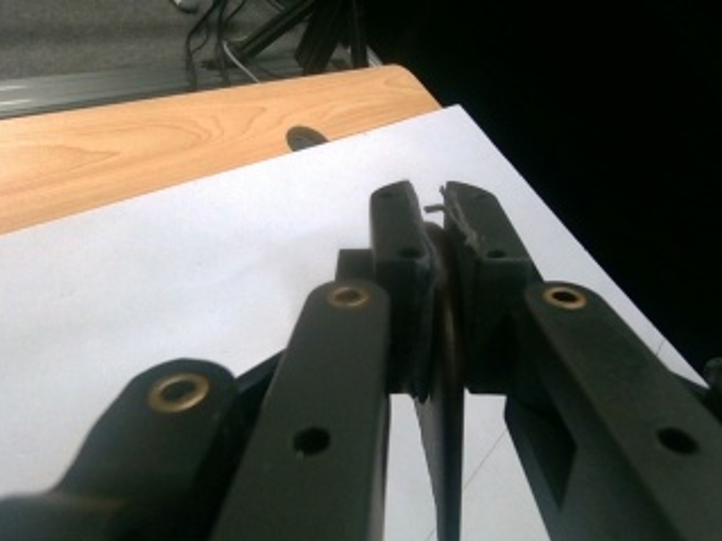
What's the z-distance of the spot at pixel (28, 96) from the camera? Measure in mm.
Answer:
1091 millimetres
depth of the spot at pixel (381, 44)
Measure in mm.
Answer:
1323 millimetres
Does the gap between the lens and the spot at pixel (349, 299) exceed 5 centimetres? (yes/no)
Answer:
yes
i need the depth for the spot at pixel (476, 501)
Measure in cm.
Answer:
34.2 centimetres
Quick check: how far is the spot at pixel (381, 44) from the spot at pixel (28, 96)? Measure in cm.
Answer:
83.2 centimetres
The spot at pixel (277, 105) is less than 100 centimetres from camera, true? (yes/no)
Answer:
yes
